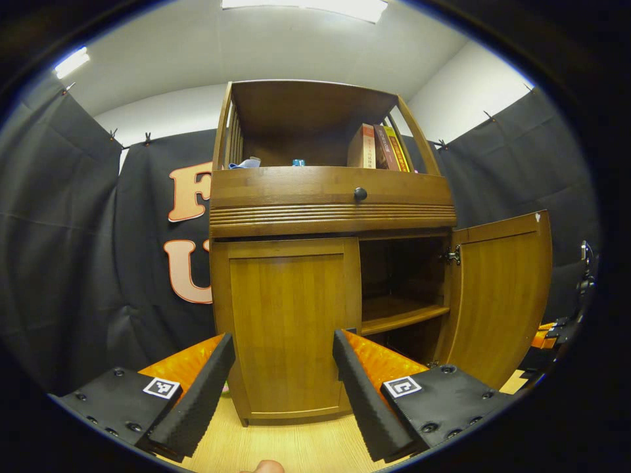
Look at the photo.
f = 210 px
The depth of the shoe cabinet near 332,197 is 0.41 m.
The Euclidean distance from the surface at 128,248 to the shoe cabinet near 332,197 measures 0.95 m.
In this image, the surface at 131,126 is behind the surface at 367,299 by roughly 0.29 m.
The camera is separated from the surface at 344,321 by 0.37 m.
The depth offset of the surface at 128,248 relative to the surface at 432,234 is 0.23 m.
